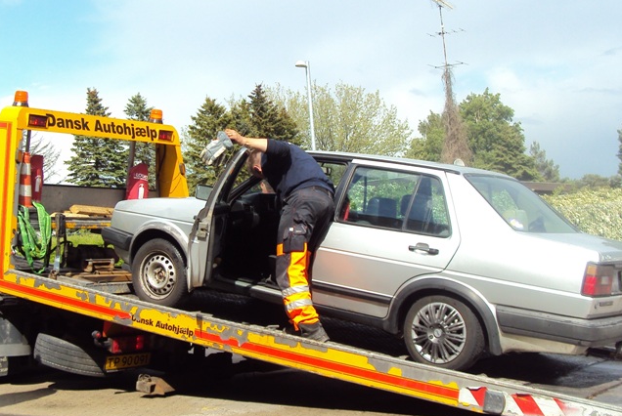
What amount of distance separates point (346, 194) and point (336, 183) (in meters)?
0.29

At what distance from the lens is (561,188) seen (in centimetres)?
2942

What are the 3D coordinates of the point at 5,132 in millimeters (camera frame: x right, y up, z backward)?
(-2923, 725, -7431)

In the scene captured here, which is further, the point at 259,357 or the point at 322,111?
the point at 322,111

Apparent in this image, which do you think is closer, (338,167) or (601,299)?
(601,299)

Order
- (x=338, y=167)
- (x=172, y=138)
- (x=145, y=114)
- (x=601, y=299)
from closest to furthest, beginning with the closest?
(x=601, y=299) → (x=338, y=167) → (x=172, y=138) → (x=145, y=114)

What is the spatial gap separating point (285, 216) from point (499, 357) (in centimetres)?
203

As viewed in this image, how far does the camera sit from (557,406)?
17.0 ft

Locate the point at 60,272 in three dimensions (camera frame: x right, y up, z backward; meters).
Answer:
(-2.49, -0.65, -7.75)

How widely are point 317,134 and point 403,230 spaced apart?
3432 cm

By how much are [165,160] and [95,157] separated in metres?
16.0

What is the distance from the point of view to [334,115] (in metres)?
39.9

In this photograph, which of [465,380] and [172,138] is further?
[172,138]

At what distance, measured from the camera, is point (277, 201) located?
22.6ft

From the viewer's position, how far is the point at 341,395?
7413 mm

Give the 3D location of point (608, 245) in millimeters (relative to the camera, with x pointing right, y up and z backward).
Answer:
(2085, -264, -5608)

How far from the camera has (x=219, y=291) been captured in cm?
671

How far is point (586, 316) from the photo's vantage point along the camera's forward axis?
517 cm

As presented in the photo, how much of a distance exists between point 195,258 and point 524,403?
2.87 m

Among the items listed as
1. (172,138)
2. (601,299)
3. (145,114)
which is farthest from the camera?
(145,114)

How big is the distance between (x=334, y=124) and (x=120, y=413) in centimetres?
3392

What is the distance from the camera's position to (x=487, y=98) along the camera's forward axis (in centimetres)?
7828

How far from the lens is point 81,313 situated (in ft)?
23.3
